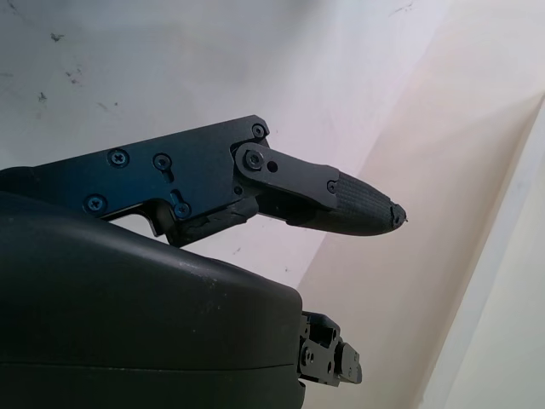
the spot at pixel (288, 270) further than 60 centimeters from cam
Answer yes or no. no
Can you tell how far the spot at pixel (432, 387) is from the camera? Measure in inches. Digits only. 21.6
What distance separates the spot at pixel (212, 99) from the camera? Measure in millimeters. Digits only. 260
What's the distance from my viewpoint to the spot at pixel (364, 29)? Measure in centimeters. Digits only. 41.9
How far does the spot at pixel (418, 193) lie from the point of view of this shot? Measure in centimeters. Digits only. 59.0
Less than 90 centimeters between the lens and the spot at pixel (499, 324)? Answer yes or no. yes
